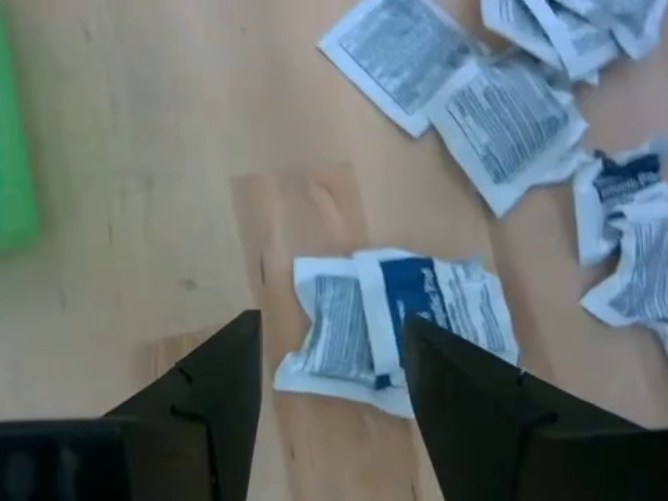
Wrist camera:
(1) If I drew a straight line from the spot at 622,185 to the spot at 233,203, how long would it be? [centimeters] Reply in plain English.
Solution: The spot at 622,185 and the spot at 233,203 sit about 14.0 cm from each other.
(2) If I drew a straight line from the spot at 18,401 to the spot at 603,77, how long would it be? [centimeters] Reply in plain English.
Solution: The spot at 18,401 and the spot at 603,77 sit about 23.5 cm from each other.
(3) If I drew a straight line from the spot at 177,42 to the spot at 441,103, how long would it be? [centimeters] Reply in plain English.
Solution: The spot at 177,42 and the spot at 441,103 sit about 9.5 cm from each other.
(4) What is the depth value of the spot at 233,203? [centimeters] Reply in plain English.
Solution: The z-distance from the camera to the spot at 233,203 is 15.1 cm.
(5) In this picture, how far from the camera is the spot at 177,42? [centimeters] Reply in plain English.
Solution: The estimated depth of the spot at 177,42 from the camera is 15.2 cm.
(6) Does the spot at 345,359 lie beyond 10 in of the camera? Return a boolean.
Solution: false
